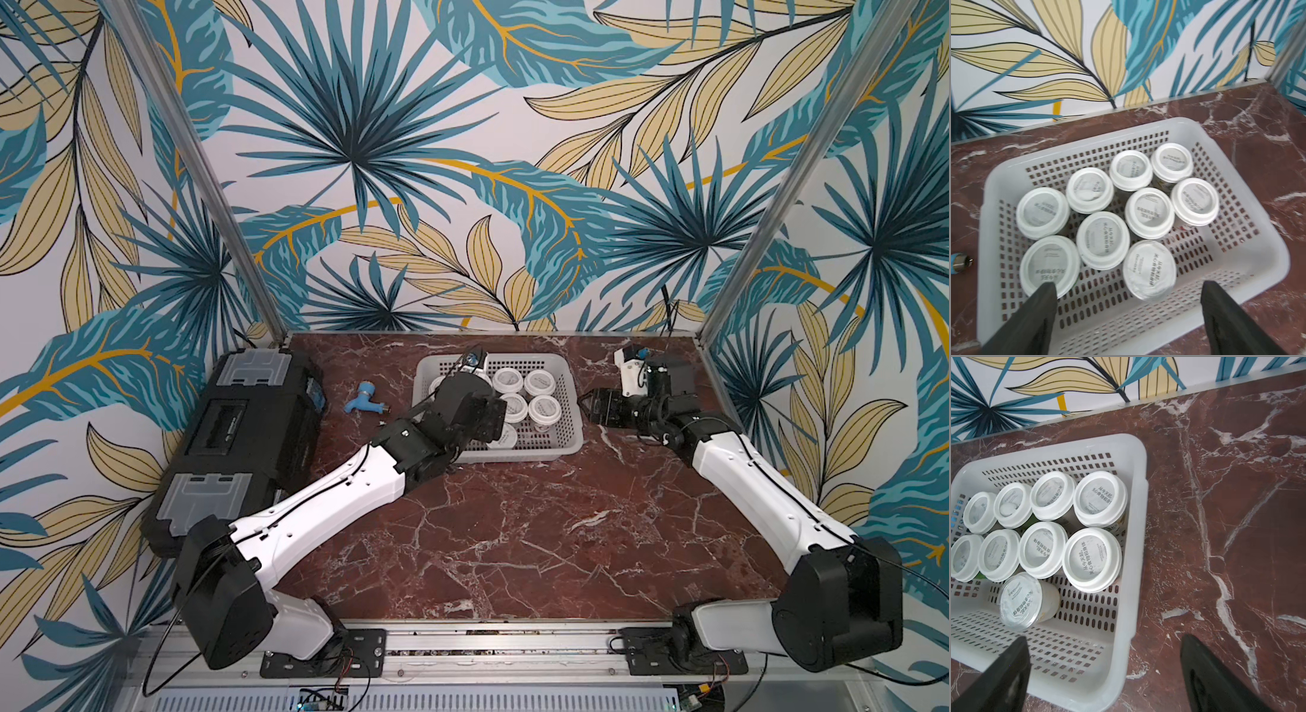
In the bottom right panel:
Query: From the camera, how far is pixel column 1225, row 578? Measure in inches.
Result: 10.4
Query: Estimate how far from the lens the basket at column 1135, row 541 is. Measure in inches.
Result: 7.7
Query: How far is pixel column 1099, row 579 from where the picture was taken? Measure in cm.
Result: 21.5
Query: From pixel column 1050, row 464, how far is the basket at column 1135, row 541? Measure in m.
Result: 0.190
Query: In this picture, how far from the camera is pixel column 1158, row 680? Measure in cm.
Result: 24.8
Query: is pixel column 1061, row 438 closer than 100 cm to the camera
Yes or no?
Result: yes
